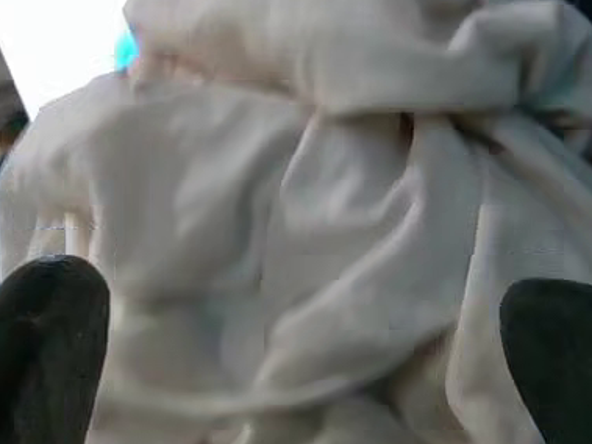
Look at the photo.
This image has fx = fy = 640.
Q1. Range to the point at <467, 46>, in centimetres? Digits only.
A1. 14.4

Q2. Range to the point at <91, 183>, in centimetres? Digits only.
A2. 16.1

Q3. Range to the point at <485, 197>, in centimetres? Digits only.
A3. 14.0

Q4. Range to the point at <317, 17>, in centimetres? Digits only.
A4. 15.5

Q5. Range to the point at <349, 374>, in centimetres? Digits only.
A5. 13.3

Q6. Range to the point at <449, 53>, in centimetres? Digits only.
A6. 14.3

